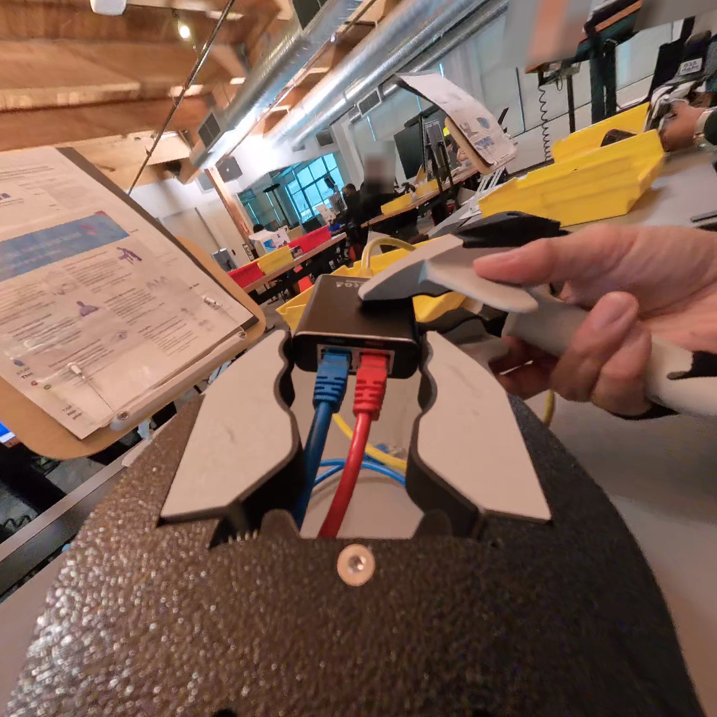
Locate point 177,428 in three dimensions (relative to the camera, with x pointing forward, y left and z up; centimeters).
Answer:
(7.8, 4.7, -1.8)

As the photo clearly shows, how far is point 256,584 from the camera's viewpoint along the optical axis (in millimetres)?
47

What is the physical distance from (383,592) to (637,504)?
0.208 metres

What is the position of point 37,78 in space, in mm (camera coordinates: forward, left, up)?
(2966, 3168, 2756)

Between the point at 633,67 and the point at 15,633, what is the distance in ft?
25.790

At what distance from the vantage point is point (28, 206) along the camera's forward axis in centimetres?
43.0

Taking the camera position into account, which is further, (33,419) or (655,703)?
(33,419)

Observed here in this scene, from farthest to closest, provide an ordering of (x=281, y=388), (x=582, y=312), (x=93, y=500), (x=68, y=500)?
(x=68, y=500)
(x=93, y=500)
(x=582, y=312)
(x=281, y=388)

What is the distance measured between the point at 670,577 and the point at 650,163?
82.2 centimetres

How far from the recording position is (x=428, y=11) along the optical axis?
4.443m

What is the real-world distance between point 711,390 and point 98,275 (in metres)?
0.610

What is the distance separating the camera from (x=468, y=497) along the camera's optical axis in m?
0.063

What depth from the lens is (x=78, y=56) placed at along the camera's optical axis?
124.14 inches

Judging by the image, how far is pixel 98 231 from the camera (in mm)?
457

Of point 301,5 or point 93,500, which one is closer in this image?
point 93,500

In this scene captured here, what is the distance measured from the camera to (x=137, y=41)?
347.4cm

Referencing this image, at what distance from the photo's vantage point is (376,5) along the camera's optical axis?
458.5cm

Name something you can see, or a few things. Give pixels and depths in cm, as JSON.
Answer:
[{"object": "switch", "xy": [355, 322], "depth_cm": 12.7}, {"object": "grey table", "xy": [640, 485], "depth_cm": 18.1}, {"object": "ribbed plug", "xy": [370, 388], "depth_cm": 11.5}]
